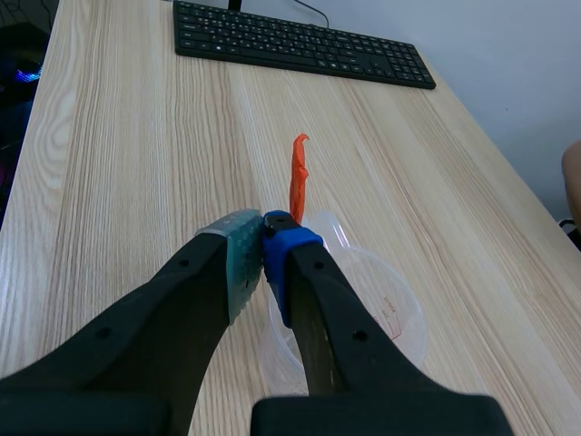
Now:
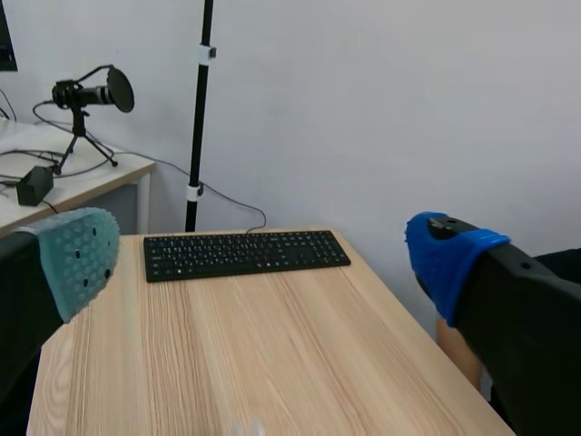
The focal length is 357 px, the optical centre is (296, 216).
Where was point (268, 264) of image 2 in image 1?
[333, 65]
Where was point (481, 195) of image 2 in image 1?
out of view
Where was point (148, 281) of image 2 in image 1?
[177, 52]
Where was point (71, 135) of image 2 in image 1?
out of view
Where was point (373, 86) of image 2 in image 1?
out of view
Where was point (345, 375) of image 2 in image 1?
[422, 203]
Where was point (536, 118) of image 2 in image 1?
out of view
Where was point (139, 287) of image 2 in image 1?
[165, 57]
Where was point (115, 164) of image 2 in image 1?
out of view
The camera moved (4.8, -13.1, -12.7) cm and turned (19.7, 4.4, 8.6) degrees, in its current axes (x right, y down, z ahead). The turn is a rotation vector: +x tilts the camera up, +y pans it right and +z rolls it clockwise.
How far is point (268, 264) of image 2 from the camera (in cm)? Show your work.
Match in image 1: (333, 65)
Lens distortion: small
Without the rotation = (333, 65) rotated by (-19.7, -4.4, -8.6) degrees = (291, 194)
Disparity in y = 194 - 264 = -70 px
Pixels from centre = 194 - 216 = -22 px
Depth = (focal length · move down - pixels from centre · move ahead) / disparity = (357 · (-13.1) - (-22) · (-12.7)) / (-70) = (-4676.7 - 279.4) / (-70) = -4956.1 / (-70) = 70.8 cm
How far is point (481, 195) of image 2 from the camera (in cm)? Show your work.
Match in image 1: out of view, so can't triangulate
Estimated depth ≈ 72.5 cm
